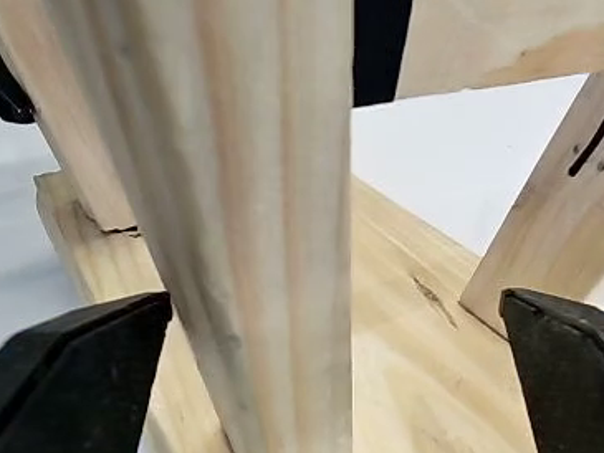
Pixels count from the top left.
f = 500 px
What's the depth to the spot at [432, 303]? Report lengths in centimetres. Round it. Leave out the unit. 19
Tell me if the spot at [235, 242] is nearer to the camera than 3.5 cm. No
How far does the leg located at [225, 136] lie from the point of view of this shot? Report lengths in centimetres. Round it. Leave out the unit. 6
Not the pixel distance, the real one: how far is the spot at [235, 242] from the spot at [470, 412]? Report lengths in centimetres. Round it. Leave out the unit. 11
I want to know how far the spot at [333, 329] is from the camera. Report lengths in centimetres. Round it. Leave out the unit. 9
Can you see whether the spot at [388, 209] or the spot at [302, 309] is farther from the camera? spot at [388, 209]
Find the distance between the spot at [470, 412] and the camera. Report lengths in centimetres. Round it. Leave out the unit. 14
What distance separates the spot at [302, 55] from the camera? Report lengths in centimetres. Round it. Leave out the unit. 6
